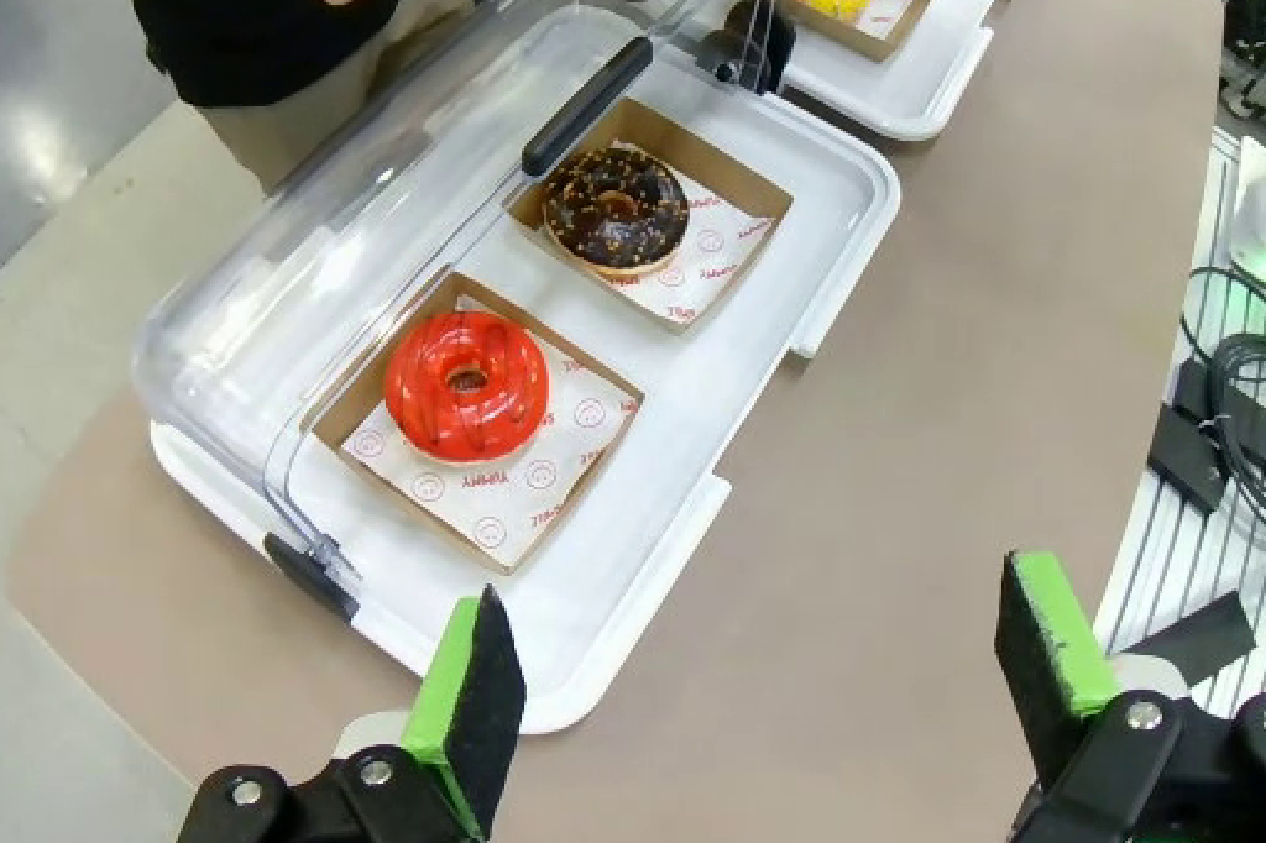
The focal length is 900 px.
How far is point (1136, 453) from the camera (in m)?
0.568
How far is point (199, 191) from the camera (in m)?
1.579
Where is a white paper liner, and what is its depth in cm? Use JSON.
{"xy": [498, 505], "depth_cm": 48.4}
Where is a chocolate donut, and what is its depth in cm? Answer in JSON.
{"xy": [614, 201], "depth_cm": 56.9}
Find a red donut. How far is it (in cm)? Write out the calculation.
Position in the image: (466, 374)
Edges: (384, 386), (547, 386)
Apparent size = 547 - 384 = 163 px
Real size ≈ 9.1 cm
Distance = focal length · real size / apparent size = 900 · 9.1 / 163 = 50.2 cm
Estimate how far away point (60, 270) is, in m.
1.455
